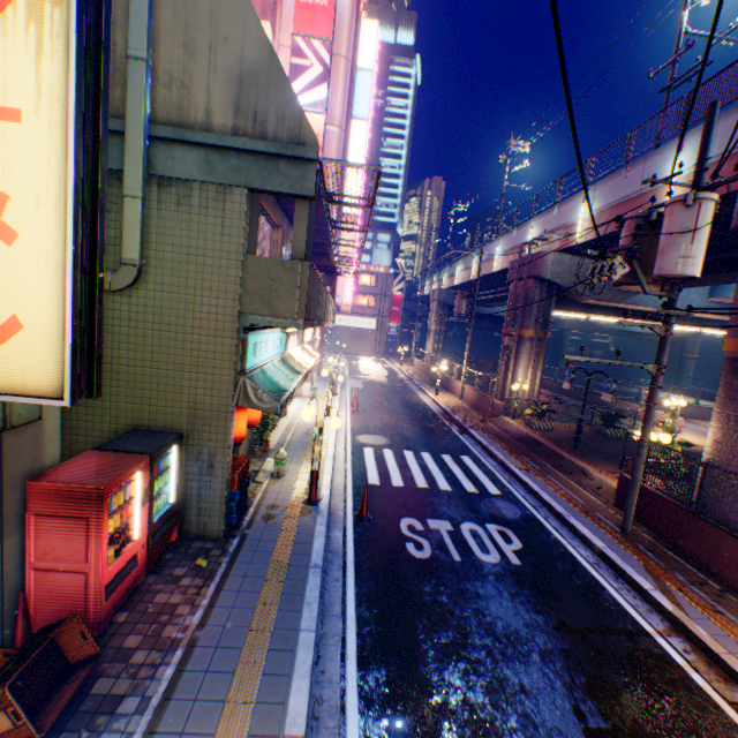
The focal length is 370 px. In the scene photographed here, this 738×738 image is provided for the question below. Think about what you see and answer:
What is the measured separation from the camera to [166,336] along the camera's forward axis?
6660 mm

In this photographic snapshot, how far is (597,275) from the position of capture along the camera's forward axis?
27.5 feet

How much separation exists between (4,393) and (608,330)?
2064 inches

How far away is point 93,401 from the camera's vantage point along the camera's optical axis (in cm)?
673

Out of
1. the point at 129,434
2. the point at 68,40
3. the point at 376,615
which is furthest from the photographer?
the point at 129,434

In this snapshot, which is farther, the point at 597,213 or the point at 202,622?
the point at 597,213

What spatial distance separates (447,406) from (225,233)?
18.2 metres

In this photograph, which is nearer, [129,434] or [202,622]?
[202,622]

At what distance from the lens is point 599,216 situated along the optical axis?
53.4ft

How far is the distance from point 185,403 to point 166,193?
369 cm

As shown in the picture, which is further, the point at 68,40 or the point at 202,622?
the point at 202,622

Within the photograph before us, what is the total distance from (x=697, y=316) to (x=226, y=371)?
26486 mm

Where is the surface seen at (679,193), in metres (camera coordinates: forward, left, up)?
(12.29, -10.35, 5.86)

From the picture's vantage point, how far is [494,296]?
3534 centimetres

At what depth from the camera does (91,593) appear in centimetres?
474

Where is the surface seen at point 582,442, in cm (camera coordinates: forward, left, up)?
(1691, -980, -335)

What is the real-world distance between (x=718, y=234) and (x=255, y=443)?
18275mm

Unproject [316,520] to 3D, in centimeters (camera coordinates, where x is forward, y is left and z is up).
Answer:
(818, 116, -336)

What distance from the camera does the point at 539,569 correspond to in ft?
25.2

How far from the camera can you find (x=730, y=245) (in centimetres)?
1387

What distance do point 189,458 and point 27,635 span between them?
3046 millimetres

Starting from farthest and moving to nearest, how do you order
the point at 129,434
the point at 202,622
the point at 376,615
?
the point at 129,434
the point at 376,615
the point at 202,622

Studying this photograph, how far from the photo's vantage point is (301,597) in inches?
232
